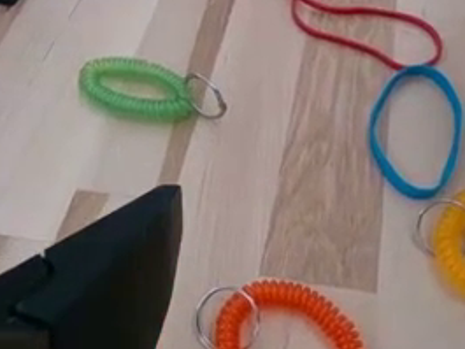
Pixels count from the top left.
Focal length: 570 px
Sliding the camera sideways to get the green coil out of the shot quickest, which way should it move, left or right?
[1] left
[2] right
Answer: [2] right
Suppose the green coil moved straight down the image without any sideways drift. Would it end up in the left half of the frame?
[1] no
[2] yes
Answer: [2] yes
